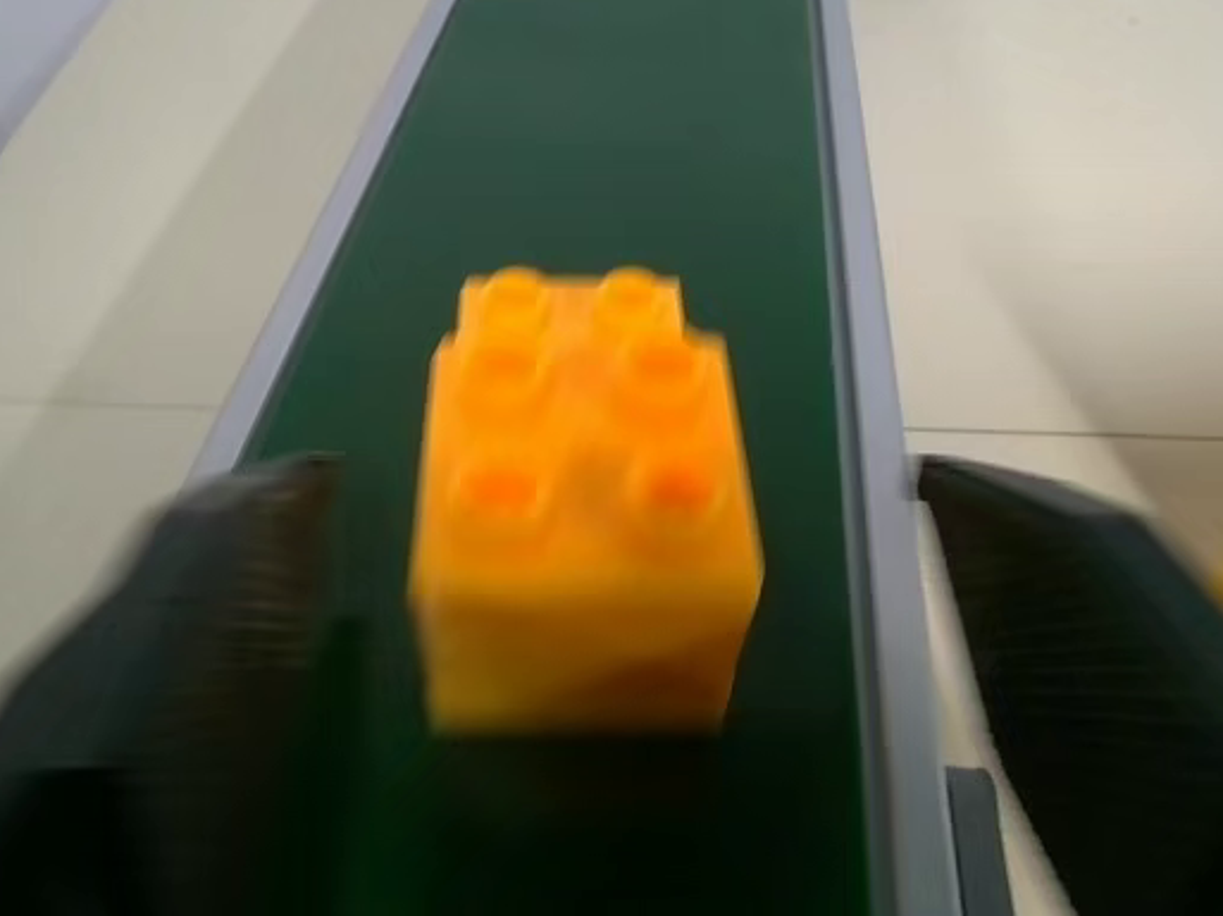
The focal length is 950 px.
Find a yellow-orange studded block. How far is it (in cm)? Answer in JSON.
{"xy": [587, 535], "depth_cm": 8.3}
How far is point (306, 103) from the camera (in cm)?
32.3
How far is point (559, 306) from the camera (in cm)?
11.2
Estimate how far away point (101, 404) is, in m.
0.235
